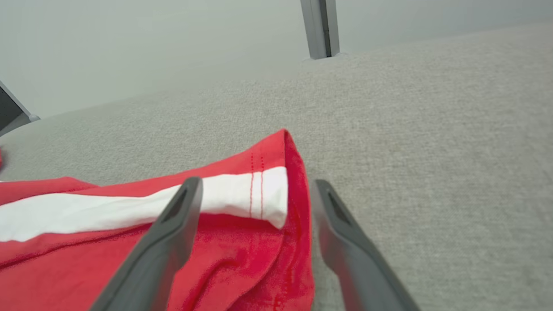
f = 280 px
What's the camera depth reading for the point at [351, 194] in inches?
Maybe 6.4 in.
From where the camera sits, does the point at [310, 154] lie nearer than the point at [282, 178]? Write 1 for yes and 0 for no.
0
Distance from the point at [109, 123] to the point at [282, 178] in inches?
Roughly 12.3 in in a straight line.
